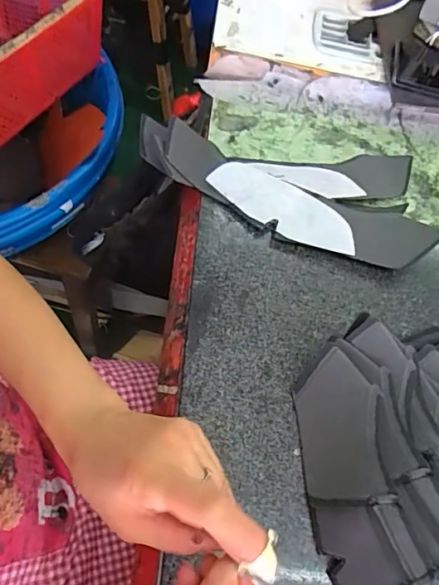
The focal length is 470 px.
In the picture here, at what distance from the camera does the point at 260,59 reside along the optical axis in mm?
624

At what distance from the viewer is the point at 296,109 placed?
0.632 metres

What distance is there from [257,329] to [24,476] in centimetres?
24.9

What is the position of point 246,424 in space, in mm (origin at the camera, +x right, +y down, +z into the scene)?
(23, 119, 399)

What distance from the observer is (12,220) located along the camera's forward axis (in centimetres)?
62.5

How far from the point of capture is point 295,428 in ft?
1.328

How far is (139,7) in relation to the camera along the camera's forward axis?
68.71 inches

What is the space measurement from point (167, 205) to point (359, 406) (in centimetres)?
36.6

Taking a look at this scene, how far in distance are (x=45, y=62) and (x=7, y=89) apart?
90 millimetres

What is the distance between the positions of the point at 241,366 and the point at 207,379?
1.33 inches

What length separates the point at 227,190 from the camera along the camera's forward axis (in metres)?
0.504

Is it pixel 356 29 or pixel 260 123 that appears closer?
pixel 260 123

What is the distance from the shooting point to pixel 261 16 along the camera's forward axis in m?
0.653

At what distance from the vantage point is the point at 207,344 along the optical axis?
0.429m

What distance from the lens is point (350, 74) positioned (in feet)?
2.097

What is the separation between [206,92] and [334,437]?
0.458 m

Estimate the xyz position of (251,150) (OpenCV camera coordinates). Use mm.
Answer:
(37, -166, 585)

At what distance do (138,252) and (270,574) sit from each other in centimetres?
51.0

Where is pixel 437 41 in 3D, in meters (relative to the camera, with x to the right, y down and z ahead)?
(0.283, -0.322, 0.661)
